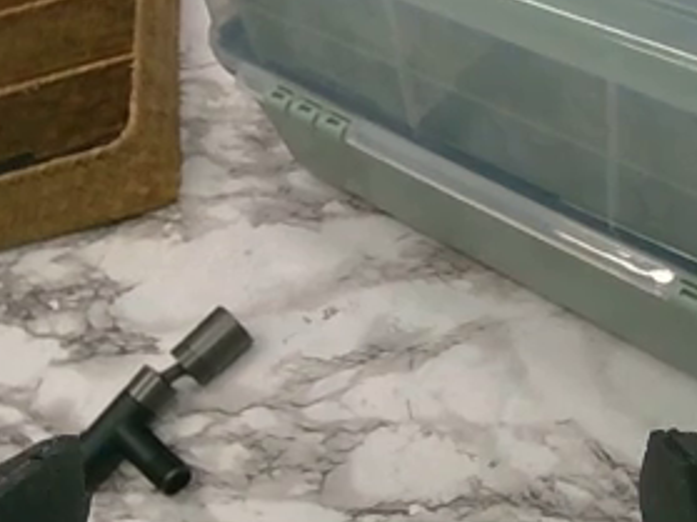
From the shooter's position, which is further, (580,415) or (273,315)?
(273,315)

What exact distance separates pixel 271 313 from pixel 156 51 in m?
0.213

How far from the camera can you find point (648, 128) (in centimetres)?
36.0

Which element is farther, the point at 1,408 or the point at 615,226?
the point at 1,408

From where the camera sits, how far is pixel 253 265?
606mm

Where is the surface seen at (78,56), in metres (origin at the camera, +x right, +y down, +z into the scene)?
(-0.201, -0.152, 0.757)

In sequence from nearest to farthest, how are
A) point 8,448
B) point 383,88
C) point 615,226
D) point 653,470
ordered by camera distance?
1. point 653,470
2. point 615,226
3. point 383,88
4. point 8,448

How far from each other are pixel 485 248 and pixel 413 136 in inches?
3.34

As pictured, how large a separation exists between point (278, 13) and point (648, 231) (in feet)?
0.691

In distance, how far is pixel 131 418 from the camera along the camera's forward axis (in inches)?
21.09

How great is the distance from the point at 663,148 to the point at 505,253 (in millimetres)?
155

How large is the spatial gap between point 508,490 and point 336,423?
0.337ft

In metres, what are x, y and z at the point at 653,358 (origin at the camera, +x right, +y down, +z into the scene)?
(0.159, 0.051, 0.500)

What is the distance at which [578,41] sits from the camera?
359mm

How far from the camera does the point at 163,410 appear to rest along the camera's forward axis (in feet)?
1.844

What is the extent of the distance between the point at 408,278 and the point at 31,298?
0.815 ft

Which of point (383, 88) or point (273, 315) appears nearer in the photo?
point (383, 88)

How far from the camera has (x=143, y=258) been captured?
634 mm

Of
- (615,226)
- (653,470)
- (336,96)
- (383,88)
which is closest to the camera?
(653,470)

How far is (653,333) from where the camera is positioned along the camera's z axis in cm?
46.9

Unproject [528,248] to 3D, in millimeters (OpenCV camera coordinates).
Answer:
(89, -6, 479)

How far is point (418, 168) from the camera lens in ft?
1.534

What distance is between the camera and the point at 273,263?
60.3 cm
